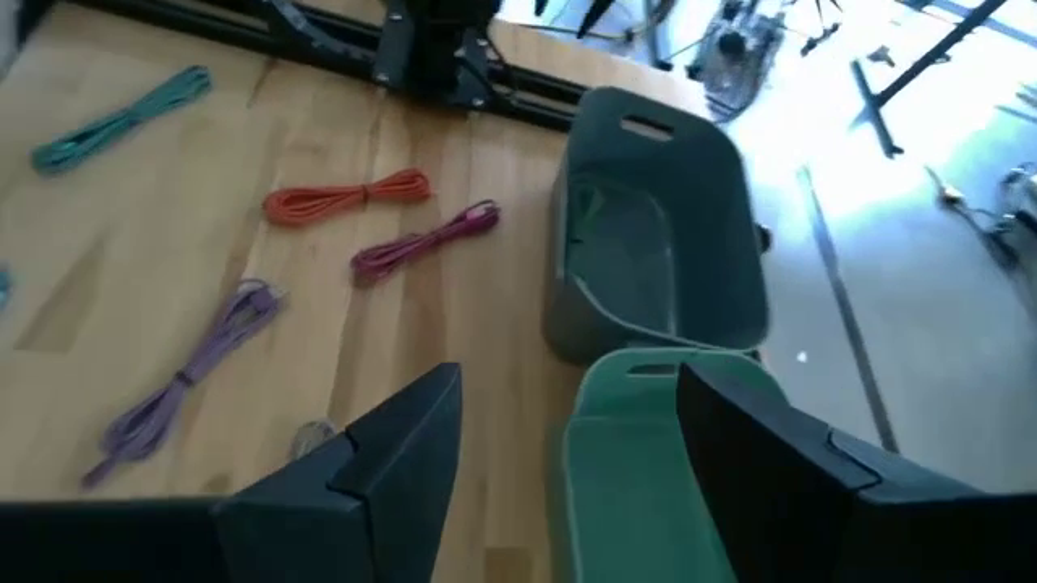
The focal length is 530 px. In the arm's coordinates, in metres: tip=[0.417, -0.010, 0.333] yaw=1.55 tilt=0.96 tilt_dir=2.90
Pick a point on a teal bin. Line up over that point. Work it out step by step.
Teal bin: at (635, 531)
Going straight down, the gripper lands at: (405, 559)
Offset right in the image ≈ 0.192 m
Offset up in the image ≈ 0.028 m
Image right, in the arm's axes = (cos(yaw), sin(yaw)) = (cos(1.55), sin(1.55)) = (0.021, 1.000)
Image up, in the arm's axes = (-sin(yaw), cos(yaw)) = (-1.000, 0.021)
Move = offset right × image right + offset up × image up = 0.192 × (0.021, 1.000) + 0.028 × (-1.000, 0.021) = (-0.024, 0.193) m
Goal = tip + move = (0.417, -0.010) + (-0.024, 0.193) = (0.393, 0.183) m
Length of the move = √((-0.024)² + 0.193²) = 0.194 m
Lined up before the move (within 0.02 m)? 0.194 ≥ 0.02, so no
